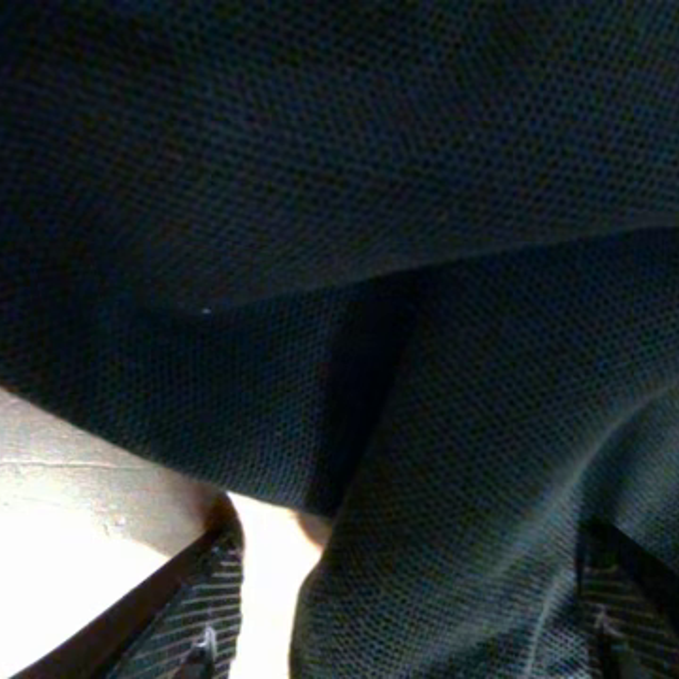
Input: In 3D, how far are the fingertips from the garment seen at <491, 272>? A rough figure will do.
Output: ~5 centimetres
